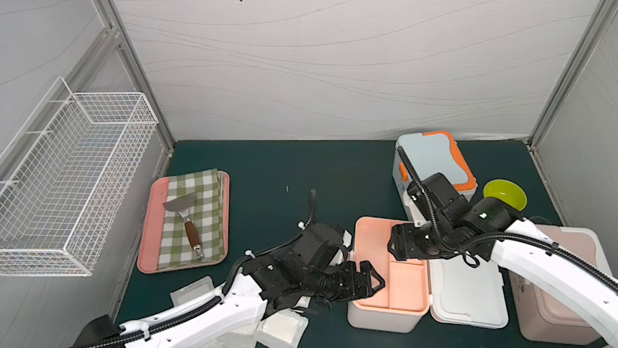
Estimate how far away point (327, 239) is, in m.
0.608
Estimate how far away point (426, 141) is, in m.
1.035
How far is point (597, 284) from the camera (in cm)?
46.3
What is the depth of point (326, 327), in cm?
85.9
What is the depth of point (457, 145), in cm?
104.7
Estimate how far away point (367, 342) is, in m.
0.845
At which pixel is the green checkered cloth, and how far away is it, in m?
(207, 214), 1.050 m
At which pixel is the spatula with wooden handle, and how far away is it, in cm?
(187, 201), 108.2 cm
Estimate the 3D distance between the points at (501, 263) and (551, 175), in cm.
82.5
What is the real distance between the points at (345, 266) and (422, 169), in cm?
38.3
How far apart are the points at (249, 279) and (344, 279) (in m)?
0.197
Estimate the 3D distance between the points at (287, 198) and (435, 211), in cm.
59.1
